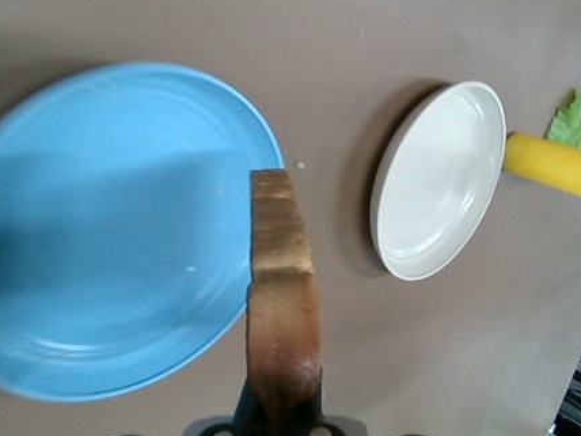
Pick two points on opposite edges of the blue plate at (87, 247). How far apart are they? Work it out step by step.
Physical size ~ 19.1 cm
Edges: (51, 400), (142, 64)
Size in pixels = sqrt((142 - 51)**2 + (400 - 64)**2) = 348 px
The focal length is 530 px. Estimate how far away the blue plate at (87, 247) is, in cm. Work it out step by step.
Depth = focal length * physical size / size in pixels = 530 * 19.1 / 348 = 29.1 cm
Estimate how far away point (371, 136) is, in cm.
44.3
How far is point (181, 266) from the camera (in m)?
0.344
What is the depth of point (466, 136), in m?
0.530
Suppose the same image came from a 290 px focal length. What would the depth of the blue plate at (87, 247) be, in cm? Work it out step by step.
Depth = focal length * physical size / size in pixels = 290 * 19.1 / 348 = 15.9 cm
